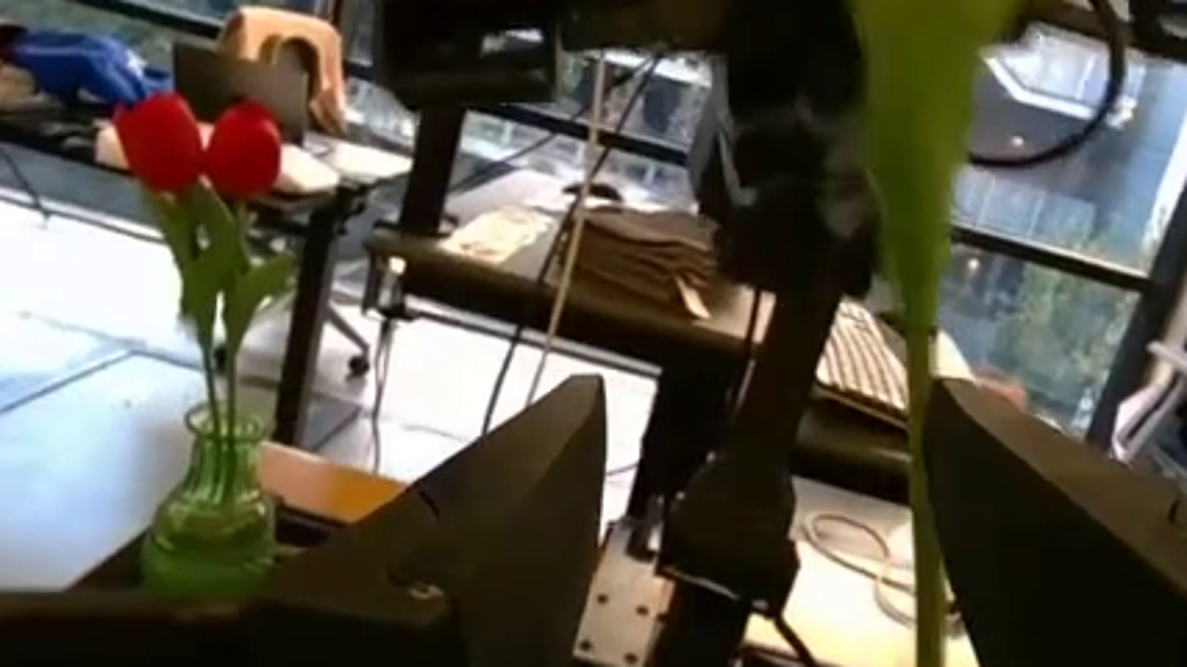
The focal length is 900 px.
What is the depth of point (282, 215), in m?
1.758
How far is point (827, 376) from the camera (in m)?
1.017
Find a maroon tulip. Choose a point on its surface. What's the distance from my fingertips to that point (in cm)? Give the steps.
Where the fingertips would meet: at (776, 413), depth: about 11.0 cm
Maroon tulip: at (157, 126), depth: about 40.4 cm
Forward = object depth - fingertip depth = 40.4 - 11.0 = 29.4 cm
Right of the fingertips: about -25.2 cm
Down from the fingertips: about -7.8 cm
Distance = sqrt(forward^2 + right^2 + down^2) = sqrt(29.4^2 + (-25.2)^2 + (-7.8)^2) = 39.5 cm
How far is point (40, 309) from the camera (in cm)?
260.3
